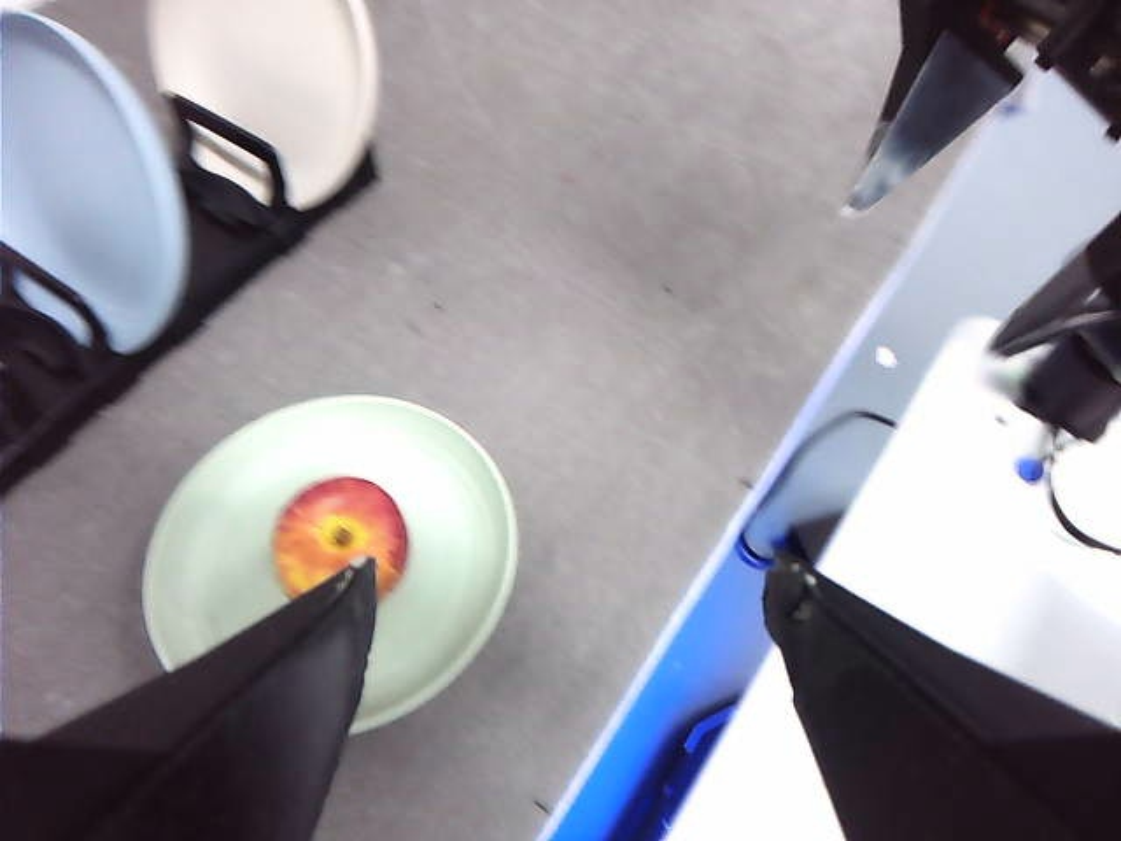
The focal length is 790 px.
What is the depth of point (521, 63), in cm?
70.1
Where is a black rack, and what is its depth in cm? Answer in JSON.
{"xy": [60, 377], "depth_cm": 51.6}
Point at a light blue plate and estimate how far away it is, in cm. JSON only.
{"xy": [91, 200], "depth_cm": 49.1}
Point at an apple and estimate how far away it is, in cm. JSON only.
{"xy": [340, 521], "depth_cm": 43.8}
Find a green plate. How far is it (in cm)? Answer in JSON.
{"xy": [212, 582], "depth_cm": 45.8}
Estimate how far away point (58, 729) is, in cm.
8.0
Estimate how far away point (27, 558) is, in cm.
46.9
